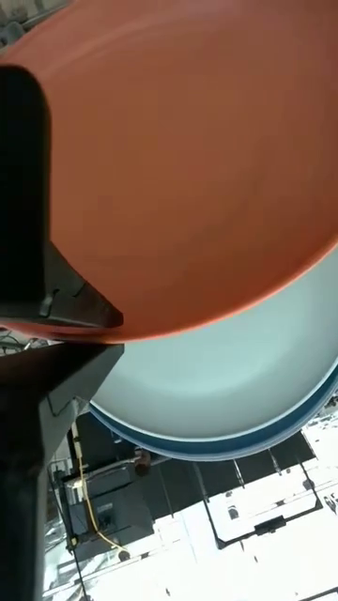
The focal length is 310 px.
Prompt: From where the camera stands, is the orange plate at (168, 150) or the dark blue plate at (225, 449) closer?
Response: Going with the orange plate.

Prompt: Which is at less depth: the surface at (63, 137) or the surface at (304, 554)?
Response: I'd say the surface at (63, 137).

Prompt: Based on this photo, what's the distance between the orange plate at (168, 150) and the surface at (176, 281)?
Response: Best guess: 67 mm.

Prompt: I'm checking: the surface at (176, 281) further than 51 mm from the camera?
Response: yes

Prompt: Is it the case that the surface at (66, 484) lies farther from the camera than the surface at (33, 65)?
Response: yes

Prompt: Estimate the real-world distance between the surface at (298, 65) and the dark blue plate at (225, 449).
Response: approx 255 mm

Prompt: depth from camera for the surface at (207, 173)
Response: It's 130 mm away.

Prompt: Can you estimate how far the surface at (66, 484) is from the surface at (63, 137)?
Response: Roughly 2702 mm.

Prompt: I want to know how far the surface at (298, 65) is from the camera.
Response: Roughly 124 mm.

